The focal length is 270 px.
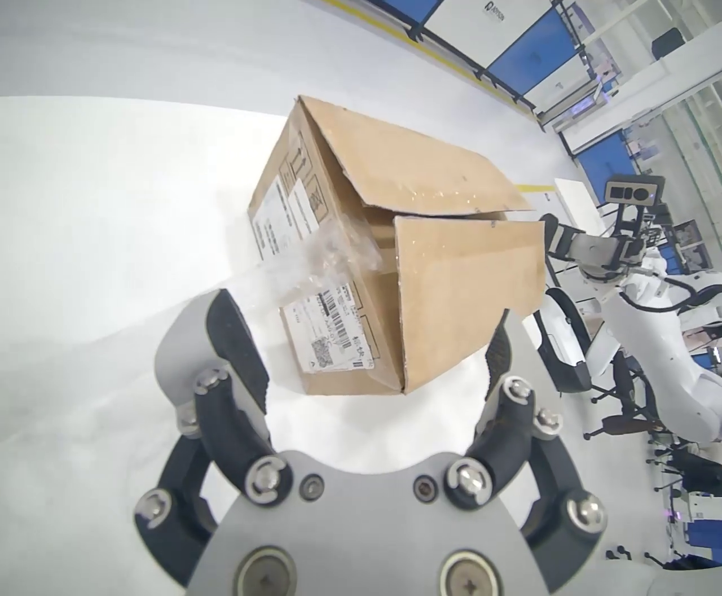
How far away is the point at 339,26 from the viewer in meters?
1.772

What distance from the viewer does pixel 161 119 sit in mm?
292

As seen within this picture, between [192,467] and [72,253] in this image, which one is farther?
[72,253]

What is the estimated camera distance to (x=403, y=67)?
216.7 cm

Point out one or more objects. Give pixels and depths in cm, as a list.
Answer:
- box (430, 169): 25.7 cm

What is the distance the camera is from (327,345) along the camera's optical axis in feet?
0.784

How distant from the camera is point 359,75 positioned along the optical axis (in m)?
1.743

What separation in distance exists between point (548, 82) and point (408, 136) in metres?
5.517

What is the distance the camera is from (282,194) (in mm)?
248

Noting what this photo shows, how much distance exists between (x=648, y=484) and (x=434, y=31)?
558.2cm

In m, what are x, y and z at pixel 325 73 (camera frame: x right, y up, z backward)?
(-0.253, 1.318, -1.524)

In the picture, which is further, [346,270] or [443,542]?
[346,270]

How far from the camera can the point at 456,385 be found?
1.540 ft

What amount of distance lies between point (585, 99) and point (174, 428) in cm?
690.2

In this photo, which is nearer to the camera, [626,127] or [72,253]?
[72,253]

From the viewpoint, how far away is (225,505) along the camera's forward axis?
0.773 ft

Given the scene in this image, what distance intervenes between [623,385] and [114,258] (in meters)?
2.961

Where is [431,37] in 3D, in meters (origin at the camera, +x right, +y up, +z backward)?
(0.625, 2.628, -2.568)
